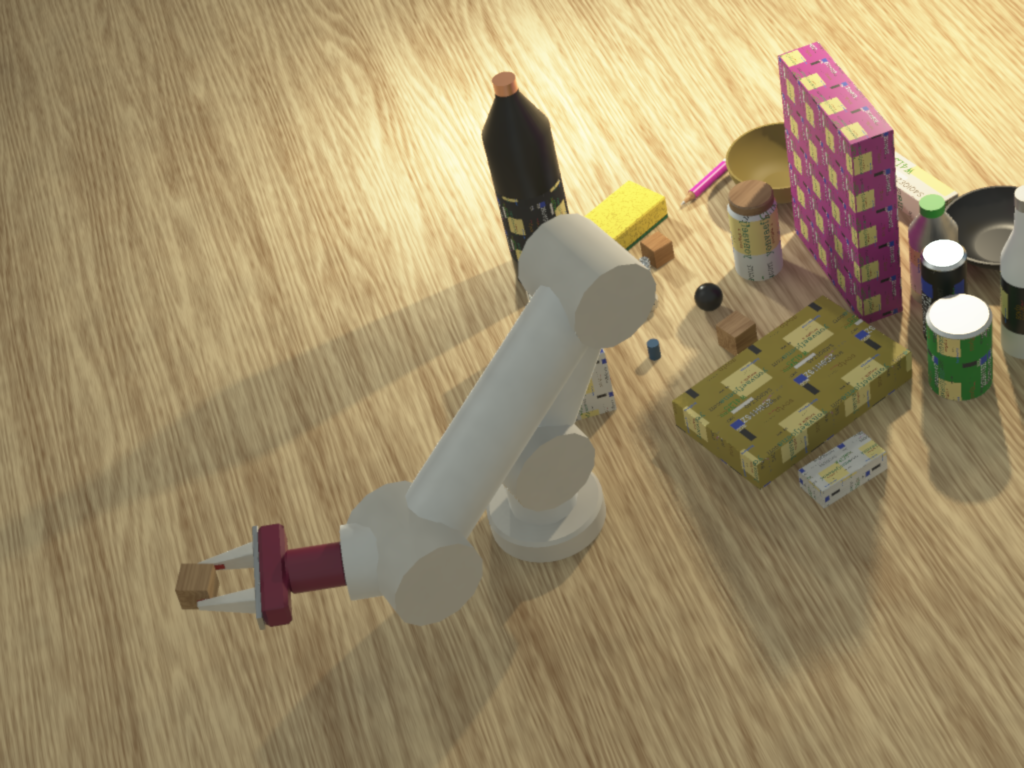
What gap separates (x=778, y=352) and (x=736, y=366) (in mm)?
54

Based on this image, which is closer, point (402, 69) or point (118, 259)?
point (118, 259)

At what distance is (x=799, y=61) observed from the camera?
7.147ft

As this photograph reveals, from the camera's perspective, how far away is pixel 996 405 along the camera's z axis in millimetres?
2114

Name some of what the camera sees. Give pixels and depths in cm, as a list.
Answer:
- box (842, 181): 212.4 cm
- block (736, 333): 222.9 cm

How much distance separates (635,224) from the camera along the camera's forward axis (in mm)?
2415

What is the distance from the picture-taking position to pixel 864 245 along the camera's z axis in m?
2.158

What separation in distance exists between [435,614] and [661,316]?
62.4 cm

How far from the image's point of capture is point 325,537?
2165 millimetres

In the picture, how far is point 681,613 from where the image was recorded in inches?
78.21

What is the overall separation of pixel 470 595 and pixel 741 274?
674mm

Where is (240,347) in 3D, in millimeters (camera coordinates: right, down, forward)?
(-365, -49, 2439)

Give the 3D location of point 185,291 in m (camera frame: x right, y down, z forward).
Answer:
(-0.459, -0.130, 2.545)

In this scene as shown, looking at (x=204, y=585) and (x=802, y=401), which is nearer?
(x=204, y=585)

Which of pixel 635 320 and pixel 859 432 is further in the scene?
pixel 859 432

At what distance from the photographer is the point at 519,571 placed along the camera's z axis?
6.797 feet

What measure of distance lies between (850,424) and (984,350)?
177mm

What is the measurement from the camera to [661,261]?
2389mm
